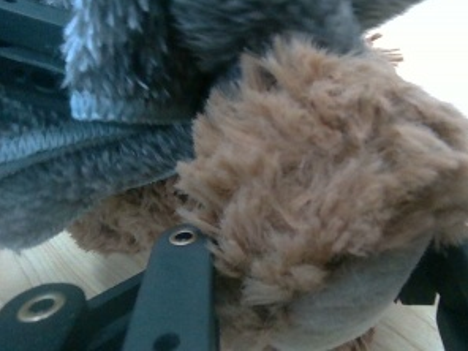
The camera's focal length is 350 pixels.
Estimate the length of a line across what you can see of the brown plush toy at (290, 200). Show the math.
True size ≈ 5.7 cm
Opposite edges: (204, 113), (391, 301)
Size in pixels = √((391 - 204)² + (301 - 113)²) = 265 px
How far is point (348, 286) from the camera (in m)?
0.067
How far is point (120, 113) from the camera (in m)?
0.092
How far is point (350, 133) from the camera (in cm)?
6.5
